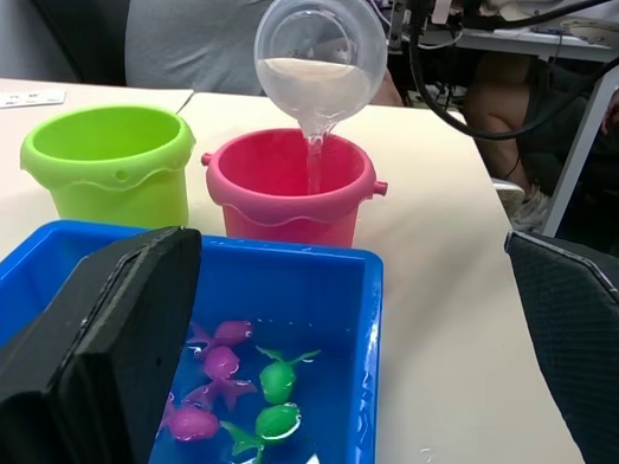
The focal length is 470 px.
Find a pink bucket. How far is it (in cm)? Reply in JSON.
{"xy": [257, 173], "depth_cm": 36.6}
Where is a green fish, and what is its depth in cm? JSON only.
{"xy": [278, 375], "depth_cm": 24.6}
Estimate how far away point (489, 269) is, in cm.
38.3
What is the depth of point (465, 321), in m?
0.333
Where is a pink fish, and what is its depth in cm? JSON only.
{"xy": [220, 366], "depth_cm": 25.2}
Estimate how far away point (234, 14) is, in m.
0.864
